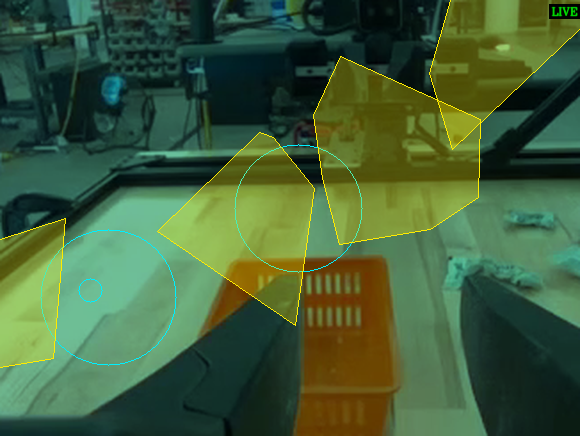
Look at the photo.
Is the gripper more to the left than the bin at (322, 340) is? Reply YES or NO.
NO
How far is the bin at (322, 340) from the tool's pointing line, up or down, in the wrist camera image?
About 13.4cm down.
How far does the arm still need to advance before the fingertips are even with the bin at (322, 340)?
I'd say 18.8cm.
